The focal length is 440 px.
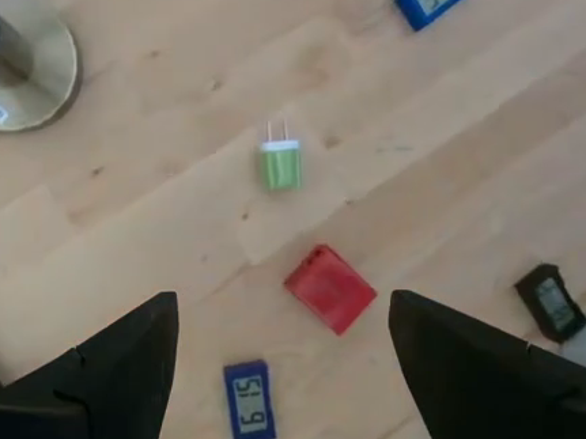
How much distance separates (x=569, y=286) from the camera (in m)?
0.420

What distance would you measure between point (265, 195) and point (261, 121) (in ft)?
0.184

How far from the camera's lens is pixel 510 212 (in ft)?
1.315

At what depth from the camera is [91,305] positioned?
1.018 feet

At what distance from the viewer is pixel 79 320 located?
0.308 meters

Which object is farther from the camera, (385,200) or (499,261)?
(499,261)

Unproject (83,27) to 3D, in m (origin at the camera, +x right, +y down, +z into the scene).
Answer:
(-0.149, -0.137, 0.299)

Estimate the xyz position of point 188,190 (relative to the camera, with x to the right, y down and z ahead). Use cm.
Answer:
(-7.9, -2.2, 32.6)

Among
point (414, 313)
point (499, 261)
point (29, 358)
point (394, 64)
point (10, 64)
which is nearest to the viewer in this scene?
point (414, 313)

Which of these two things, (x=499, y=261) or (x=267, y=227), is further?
(x=499, y=261)

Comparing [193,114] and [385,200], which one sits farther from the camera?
[385,200]

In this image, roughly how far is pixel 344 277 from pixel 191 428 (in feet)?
0.554

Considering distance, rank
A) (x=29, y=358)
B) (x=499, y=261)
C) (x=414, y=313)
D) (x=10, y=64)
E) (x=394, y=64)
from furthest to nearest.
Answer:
(x=499, y=261) > (x=394, y=64) > (x=29, y=358) > (x=10, y=64) > (x=414, y=313)

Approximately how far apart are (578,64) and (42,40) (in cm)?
43.1

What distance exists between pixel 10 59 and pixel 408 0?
0.954 ft

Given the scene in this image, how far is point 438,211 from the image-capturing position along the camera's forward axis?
15.08 inches

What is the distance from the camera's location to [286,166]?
32.0cm

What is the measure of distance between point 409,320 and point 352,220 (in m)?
0.267

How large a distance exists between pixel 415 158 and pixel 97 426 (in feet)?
1.148

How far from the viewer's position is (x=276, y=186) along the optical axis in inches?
12.63

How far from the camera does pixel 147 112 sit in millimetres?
315

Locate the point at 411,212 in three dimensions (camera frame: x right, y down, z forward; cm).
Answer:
(9.6, -0.5, 37.6)

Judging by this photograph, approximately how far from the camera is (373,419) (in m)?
0.377
